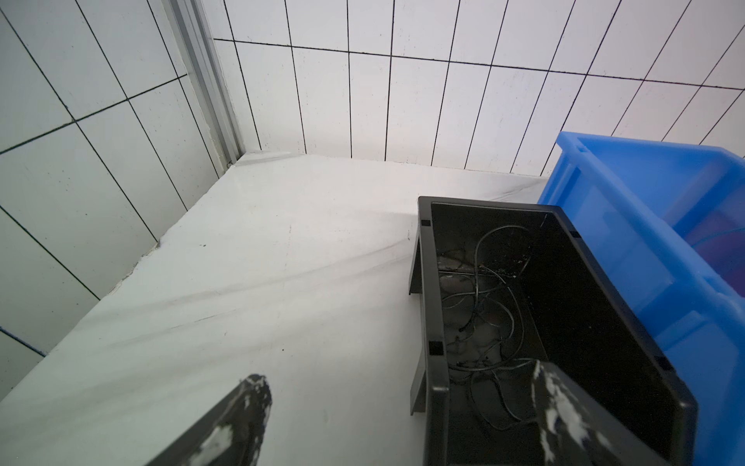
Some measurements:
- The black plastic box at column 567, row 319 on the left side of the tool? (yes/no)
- no
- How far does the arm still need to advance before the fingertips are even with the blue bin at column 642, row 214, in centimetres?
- 8.3 centimetres
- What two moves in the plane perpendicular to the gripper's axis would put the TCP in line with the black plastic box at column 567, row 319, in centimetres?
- right by 13.0 centimetres, down by 4.8 centimetres
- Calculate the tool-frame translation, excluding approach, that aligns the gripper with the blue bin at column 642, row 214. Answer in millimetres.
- right by 154 millimetres, up by 27 millimetres
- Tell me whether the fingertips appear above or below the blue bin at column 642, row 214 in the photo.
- below
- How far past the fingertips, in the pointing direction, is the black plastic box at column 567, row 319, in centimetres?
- 8.0 centimetres
